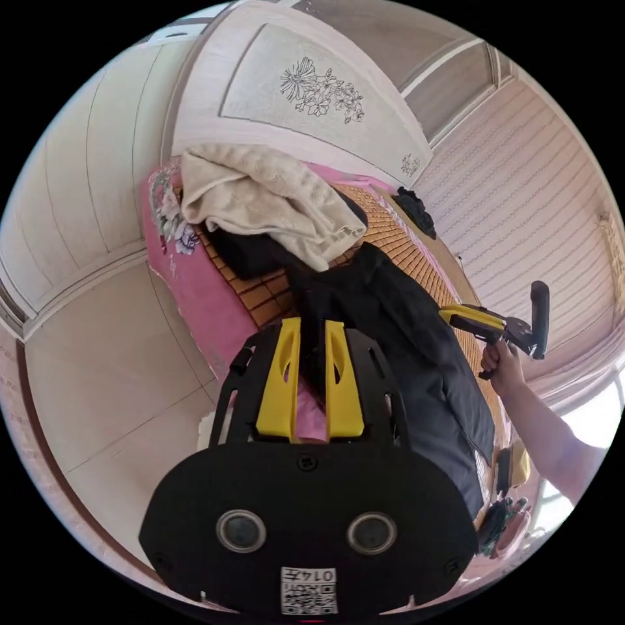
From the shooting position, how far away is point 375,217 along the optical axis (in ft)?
2.154

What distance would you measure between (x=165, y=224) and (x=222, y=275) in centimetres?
19.5

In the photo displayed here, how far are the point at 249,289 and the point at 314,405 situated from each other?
0.176 m

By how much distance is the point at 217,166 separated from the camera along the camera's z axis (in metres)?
0.218

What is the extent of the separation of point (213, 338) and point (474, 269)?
226.3 centimetres

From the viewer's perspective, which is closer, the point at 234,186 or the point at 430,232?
the point at 234,186

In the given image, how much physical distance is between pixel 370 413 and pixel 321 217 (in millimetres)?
256

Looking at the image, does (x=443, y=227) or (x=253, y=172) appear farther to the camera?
(x=443, y=227)

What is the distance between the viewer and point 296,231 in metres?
0.232

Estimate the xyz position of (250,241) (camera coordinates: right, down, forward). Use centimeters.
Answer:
(-8.7, -10.5, 22.8)

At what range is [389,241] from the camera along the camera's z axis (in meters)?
0.608

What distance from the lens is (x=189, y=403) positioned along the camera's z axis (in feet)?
1.814

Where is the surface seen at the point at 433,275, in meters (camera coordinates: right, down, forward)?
(0.569, -0.204, 0.746)

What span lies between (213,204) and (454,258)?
81.10 inches

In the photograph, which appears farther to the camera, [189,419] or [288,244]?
[189,419]

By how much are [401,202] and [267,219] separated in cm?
135.4

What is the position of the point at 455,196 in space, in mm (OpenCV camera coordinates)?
(1402, -1212, 1233)

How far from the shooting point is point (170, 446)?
0.445m

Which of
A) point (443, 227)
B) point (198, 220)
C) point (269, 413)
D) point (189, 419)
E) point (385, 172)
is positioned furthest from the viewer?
point (443, 227)

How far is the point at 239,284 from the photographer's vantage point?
0.768 feet

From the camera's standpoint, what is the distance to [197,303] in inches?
9.47

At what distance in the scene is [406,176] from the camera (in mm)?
1200

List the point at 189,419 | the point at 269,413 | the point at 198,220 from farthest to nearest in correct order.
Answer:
the point at 189,419
the point at 198,220
the point at 269,413
